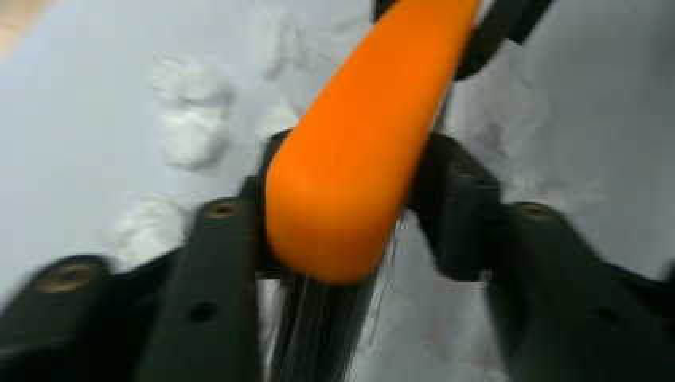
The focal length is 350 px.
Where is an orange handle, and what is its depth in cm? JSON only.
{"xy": [343, 166], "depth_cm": 6.7}
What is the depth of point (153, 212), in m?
0.214
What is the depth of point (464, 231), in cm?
7.5
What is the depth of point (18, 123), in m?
0.261
